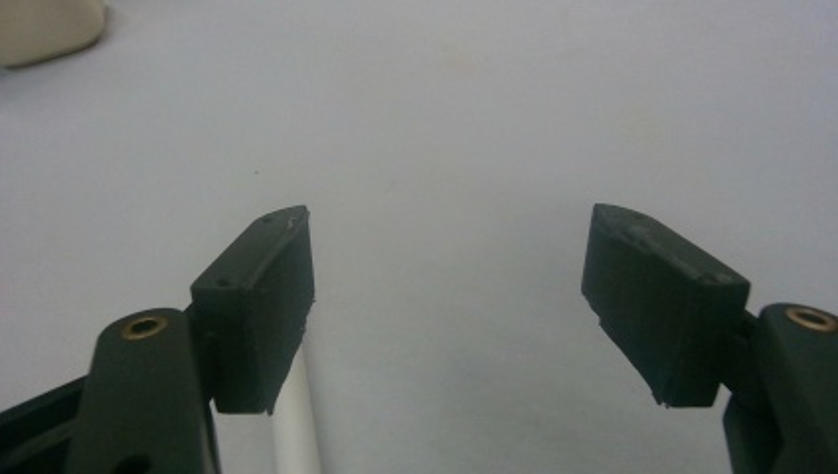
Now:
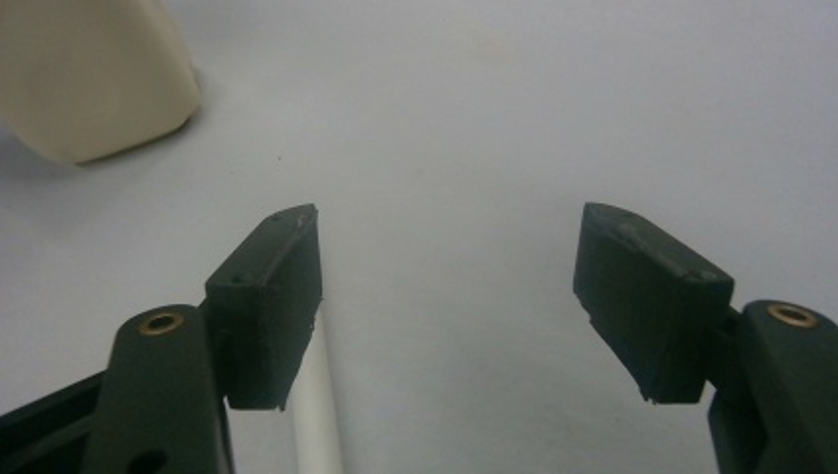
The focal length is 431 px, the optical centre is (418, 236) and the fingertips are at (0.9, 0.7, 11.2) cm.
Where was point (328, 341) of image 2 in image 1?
[306, 346]
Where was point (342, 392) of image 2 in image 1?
[321, 396]
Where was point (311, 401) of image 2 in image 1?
[288, 406]
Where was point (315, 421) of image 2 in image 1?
[292, 426]
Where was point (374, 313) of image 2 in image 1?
[355, 317]
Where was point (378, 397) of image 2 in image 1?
[357, 401]
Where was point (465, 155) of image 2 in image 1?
[446, 162]
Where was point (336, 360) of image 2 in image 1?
[315, 365]
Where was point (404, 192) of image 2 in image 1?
[386, 197]
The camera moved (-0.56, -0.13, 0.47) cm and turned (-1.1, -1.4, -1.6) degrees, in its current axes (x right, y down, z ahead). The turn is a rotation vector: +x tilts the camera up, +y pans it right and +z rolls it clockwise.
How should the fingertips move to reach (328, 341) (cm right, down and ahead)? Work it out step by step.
Match in image 1: (306, 346)
Lens distortion: small
Without the rotation = (306, 346) rotated by (1.1, 1.4, 1.6) degrees = (315, 334)
Shift in x = 315 - 328 = -13 px
Pixels from centre = 315 - 418 = -103 px
Depth = (focal length * move right - pixels from centre * move ahead) / shift = (431 * (-0.56) - (-103) * 0.47) / (-13) = (-241.36 - (-48.41)) / (-13) = -192.95 / (-13) = 14.8 cm
Right of the camera = (x - centre x) * depth / focal length = (328 - 418) * 14.8 / 431 = -3.1 cm
Down from the camera = (y - centre y) * depth / focal length = (341 - 236) * 14.8 / 431 = 3.6 cm
From the fingertips = (right, down, depth) - fingertips = (-3.1, 3.6, 14.8) - (0.9, 0.7, 11.2) = (-4.0, 2.9, 3.6) cm
Would the fingertips close on that exact spot? no
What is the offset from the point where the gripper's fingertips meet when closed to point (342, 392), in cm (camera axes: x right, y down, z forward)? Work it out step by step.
Match in image 1: (321, 396)
Lens distortion: small
Without the rotation = (321, 396) rotated by (1.1, 1.4, 1.6) degrees = (328, 383)
Shift in x = 328 - 342 = -14 px
Pixels from centre = 328 - 418 = -90 px
Depth = (focal length * move right - pixels from centre * move ahead) / shift = (431 * (-0.56) - (-90) * 0.47) / (-14) = (-241.36 - (-42.3)) / (-14) = -199.06 / (-14) = 14.2 cm
Right of the camera = (x - centre x) * depth / focal length = (342 - 418) * 14.2 / 431 = -2.5 cm
Down from the camera = (y - centre y) * depth / focal length = (392 - 236) * 14.2 / 431 = 5.1 cm
From the fingertips = (right, down, depth) - fingertips = (-2.5, 5.1, 14.2) - (0.9, 0.7, 11.2) = (-3.4, 4.4, 3.0) cm
Would the fingertips close on that exact spot? no
